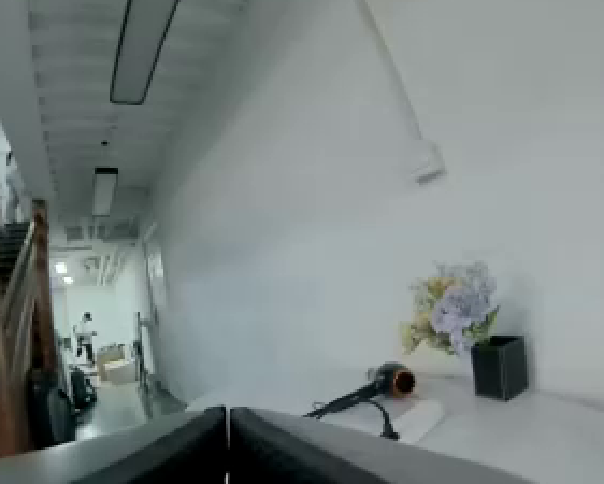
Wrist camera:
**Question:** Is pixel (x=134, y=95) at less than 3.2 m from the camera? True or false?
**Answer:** True

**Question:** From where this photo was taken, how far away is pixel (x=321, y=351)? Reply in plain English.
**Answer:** I'd say 1.33 m.

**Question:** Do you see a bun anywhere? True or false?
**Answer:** False

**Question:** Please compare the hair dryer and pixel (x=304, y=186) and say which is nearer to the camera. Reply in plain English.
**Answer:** The hair dryer is in front.

